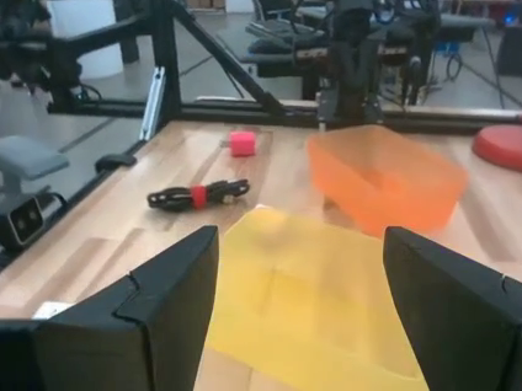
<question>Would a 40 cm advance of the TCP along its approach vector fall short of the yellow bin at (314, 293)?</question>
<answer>no</answer>
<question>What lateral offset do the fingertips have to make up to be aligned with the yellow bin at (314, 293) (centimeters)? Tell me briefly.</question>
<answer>For the yellow bin at (314, 293): 3.4 cm to the right.</answer>
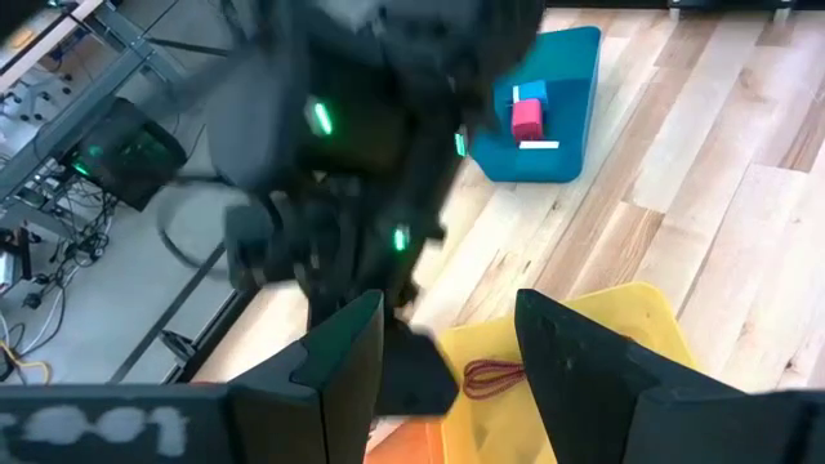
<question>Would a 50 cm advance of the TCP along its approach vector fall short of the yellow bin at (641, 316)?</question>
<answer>no</answer>
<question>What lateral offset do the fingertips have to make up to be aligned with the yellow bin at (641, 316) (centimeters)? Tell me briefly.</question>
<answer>For the yellow bin at (641, 316): 18.6 cm to the right.</answer>
